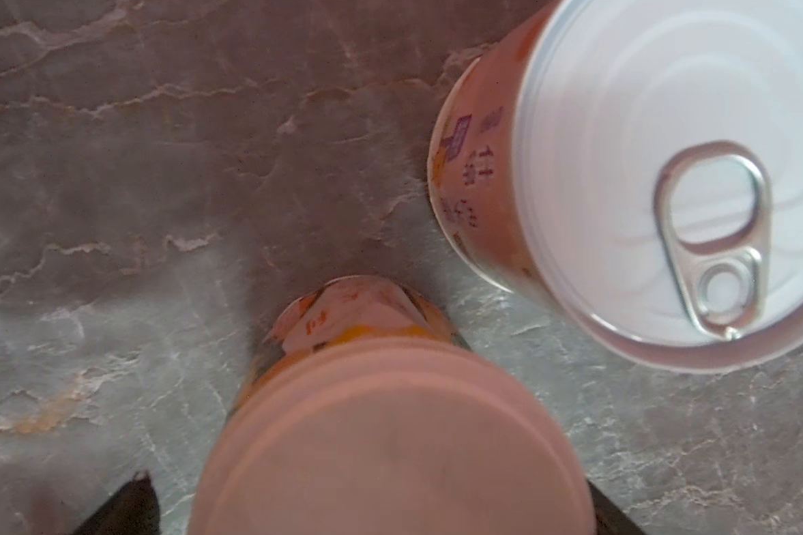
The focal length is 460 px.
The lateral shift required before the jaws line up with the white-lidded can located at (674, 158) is 5.7cm to the right.
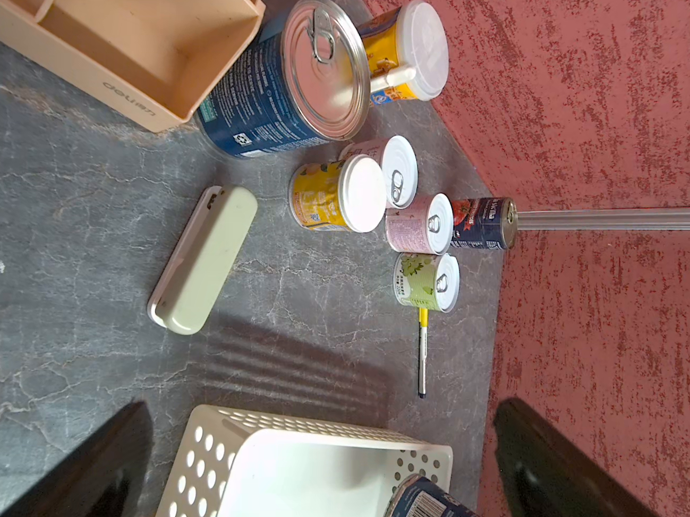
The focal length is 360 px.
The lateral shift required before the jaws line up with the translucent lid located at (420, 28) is 7.0cm to the right.
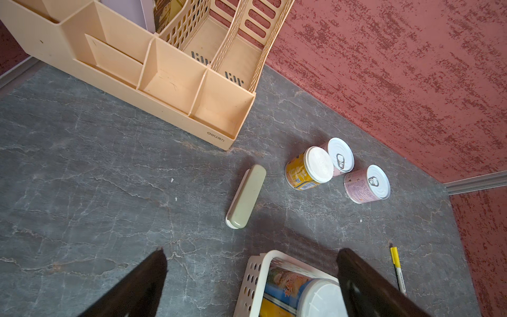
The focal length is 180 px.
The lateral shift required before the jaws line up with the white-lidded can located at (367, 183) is 25.6cm to the right.
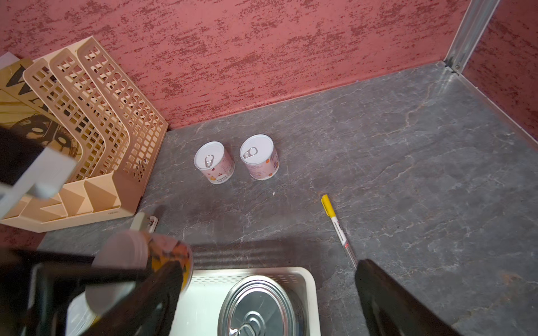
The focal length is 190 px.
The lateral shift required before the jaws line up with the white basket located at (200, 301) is 11.3cm to the left.
